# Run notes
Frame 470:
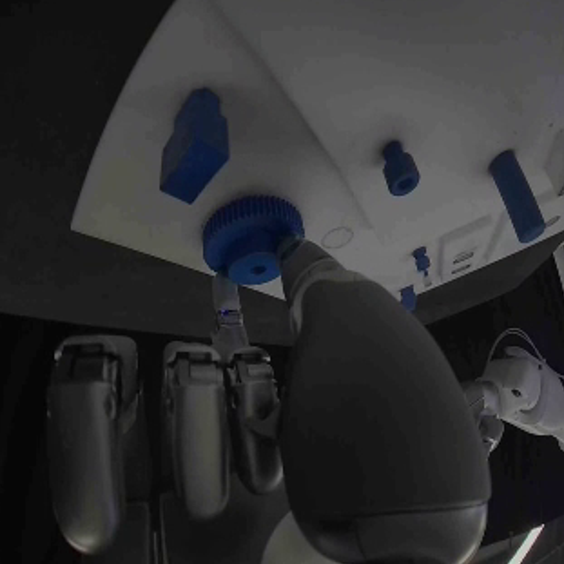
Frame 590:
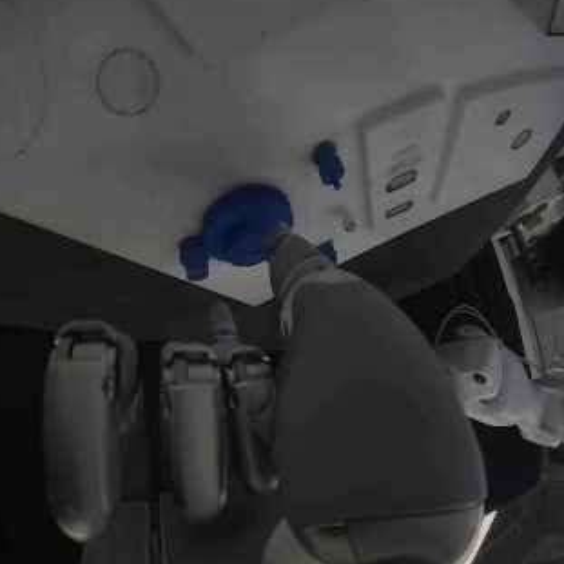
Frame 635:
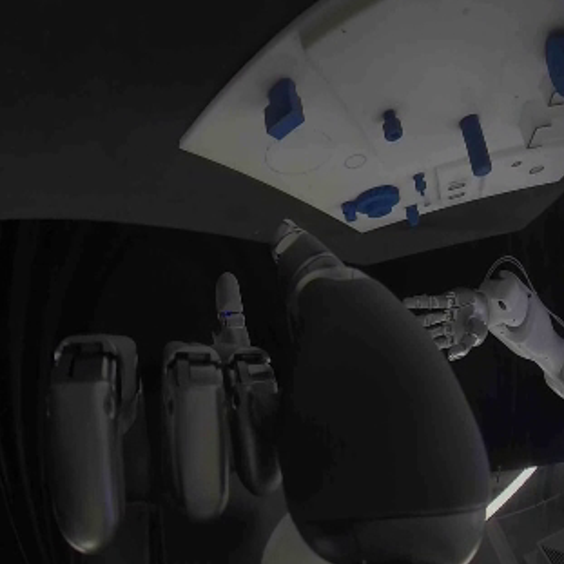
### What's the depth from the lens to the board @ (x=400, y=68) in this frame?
Its depth is about 4.4 inches.

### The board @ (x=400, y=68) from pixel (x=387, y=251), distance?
Looks like 25.8 inches.

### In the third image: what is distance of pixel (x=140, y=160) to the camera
7.1 inches or so.

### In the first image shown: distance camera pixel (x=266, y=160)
It's about 4.1 inches away.

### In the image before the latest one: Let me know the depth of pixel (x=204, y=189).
About 5.1 inches.

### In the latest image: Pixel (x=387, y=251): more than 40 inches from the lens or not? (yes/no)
No

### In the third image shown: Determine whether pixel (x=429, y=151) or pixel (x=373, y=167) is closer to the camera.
Pixel (x=429, y=151) is nearer.

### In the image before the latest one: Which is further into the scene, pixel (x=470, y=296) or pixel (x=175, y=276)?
Pixel (x=470, y=296) is further.

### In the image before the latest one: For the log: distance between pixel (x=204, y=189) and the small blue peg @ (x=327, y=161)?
Best guess: 2.7 inches.

